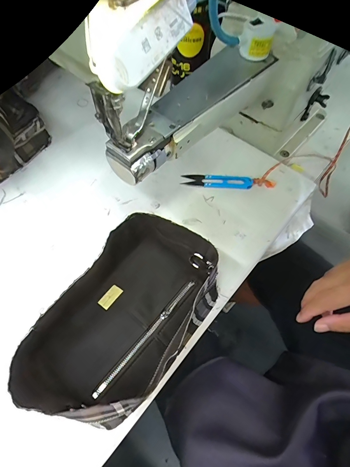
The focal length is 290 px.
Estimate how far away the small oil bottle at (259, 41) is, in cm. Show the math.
Opposite edges: (258, 17), (258, 61)
Real size ≈ 5.1 cm
Size in pixels = 61 - 17 = 44 px
Depth = focal length × real size / size in pixels = 290 × 5.1 / 44 = 33.6 cm
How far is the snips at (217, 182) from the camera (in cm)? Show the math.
Opposite edges: (182, 177), (253, 181)
Real size ≈ 10.5 cm
Size in pixels = √((253 - 182)² + (181 - 177)²) = 71 px
Depth = focal length × real size / size in pixels = 290 × 10.5 / 71 = 42.9 cm
